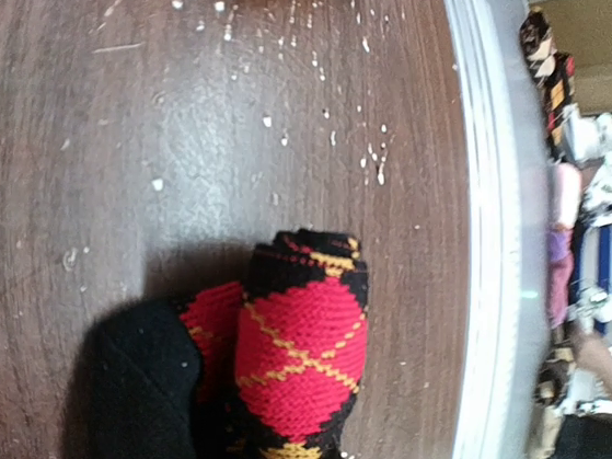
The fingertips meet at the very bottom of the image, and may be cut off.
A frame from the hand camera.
I can touch the sock @ (302,321) with my fingertips by moving 0.1in right, 1.8in up and 0.1in back.
